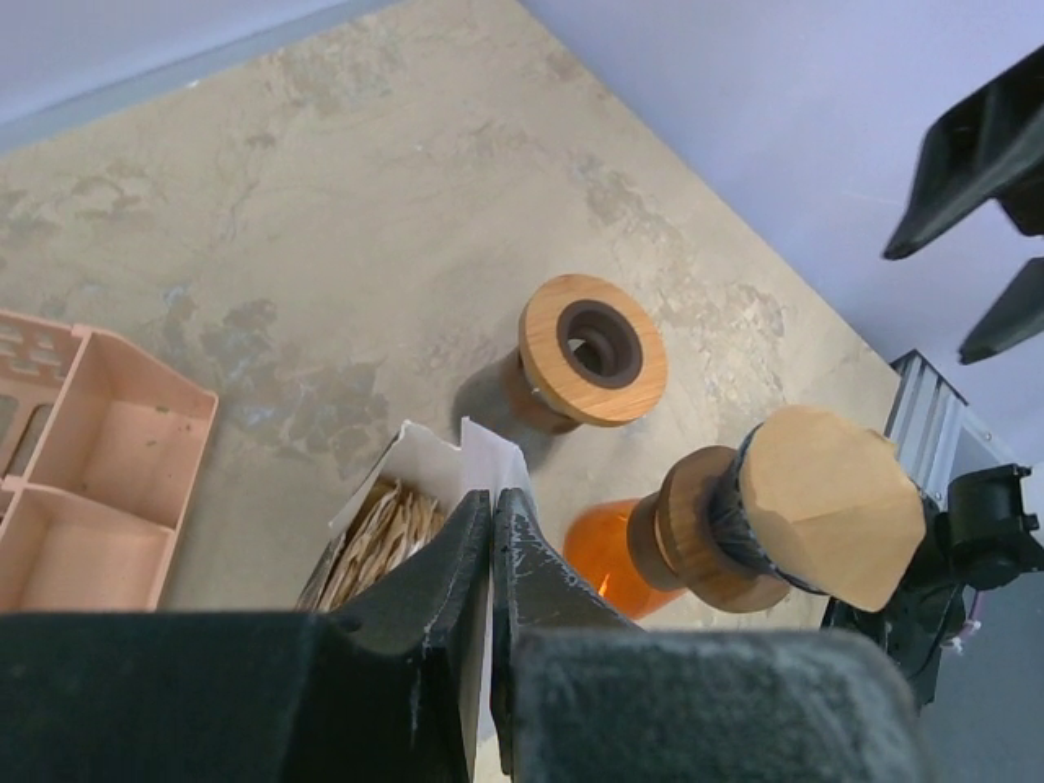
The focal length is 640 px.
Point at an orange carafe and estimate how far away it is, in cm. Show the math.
Pixel: (596, 539)
Endpoints: (591, 508), (645, 615)
Size in pixels = √((645 − 591)² + (615 − 508)²) = 120 px
Actual size ≈ 8.5 cm
Depth = focal length × actual size / size in pixels = 640 × 8.5 / 120 = 45.3 cm
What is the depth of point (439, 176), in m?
0.579
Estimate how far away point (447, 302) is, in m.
0.527
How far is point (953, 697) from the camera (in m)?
0.591
